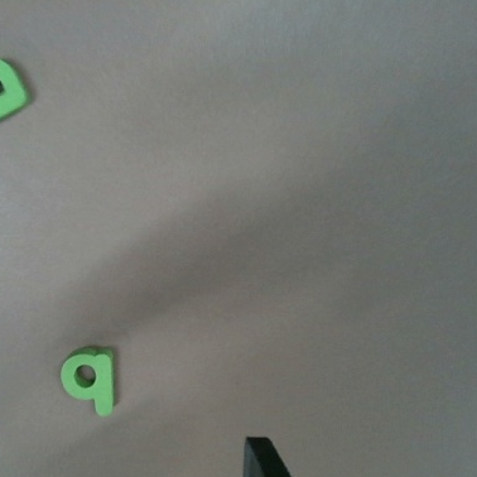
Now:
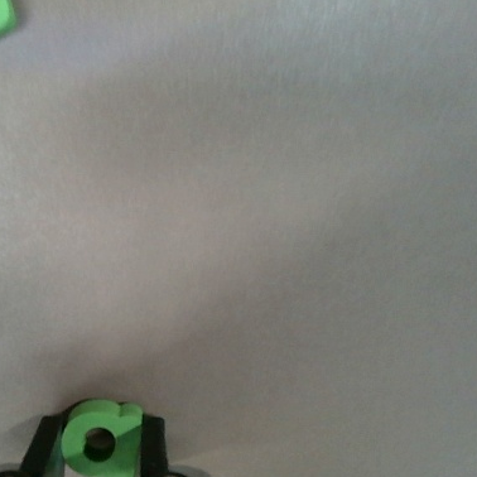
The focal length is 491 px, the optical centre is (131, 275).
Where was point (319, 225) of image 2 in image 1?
[247, 193]
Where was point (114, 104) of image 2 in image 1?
[98, 138]
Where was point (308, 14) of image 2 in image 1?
[212, 60]
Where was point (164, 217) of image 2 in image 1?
[143, 205]
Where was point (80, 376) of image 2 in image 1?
[106, 320]
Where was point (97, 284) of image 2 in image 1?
[107, 256]
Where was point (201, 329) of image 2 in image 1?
[181, 276]
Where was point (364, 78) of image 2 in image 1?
[257, 93]
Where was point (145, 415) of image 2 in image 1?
on the gripper
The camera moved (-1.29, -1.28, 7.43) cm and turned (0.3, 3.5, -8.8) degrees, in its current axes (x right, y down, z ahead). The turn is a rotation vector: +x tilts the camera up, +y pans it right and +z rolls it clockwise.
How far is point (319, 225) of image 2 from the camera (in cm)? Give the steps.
In image 1: (247, 193)
Lens distortion: small
Corrected for the turn = (247, 193) rotated by (-0.3, -3.5, 8.8) degrees = (227, 213)
Parallax in x = 227 - 319 = -92 px
Pixels from centre = 227 - 131 = 96 px
Depth = (focal length × move right - pixels from centre × move ahead) / parallax = (491 × (-1.29) - 96 × 7.43) / (-92) = (-633.39 - 713.28) / (-92) = -1346.67 / (-92) = 14.6 cm
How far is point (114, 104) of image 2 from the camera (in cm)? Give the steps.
In image 1: (98, 138)
Lens distortion: small
Corrected for the turn = (98, 138) rotated by (-0.3, -3.5, 8.8) degrees = (89, 134)
Parallax in y = 134 - 104 = 30 px
Pixels from centre = 134 - 275 = -141 px
Depth = (focal length × move down - pixels from centre × move ahead) / parallax = (491 × (-1.28) - (-141) × 7.43) / 30 = (-628.48 - (-1047.63)) / 30 = 419.15 / 30 = 14.0 cm
